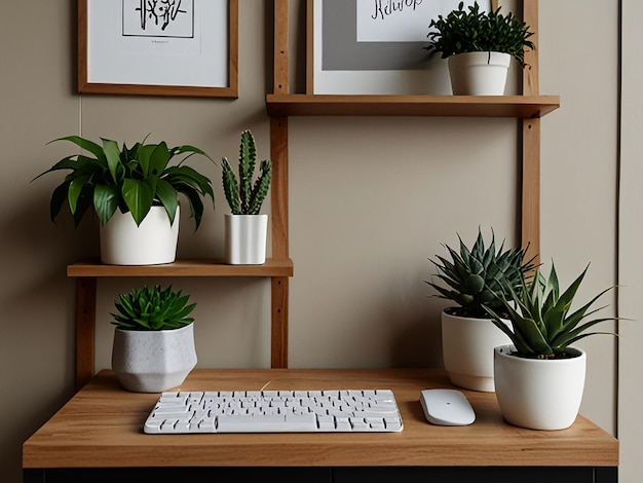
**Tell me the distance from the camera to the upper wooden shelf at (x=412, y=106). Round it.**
52 inches.

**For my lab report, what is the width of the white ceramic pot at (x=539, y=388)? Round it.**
4 inches.

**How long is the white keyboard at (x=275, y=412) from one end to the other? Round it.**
11 inches.

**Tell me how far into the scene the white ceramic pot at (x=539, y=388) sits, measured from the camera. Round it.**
44 inches.

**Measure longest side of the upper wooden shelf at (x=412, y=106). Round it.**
15 inches.

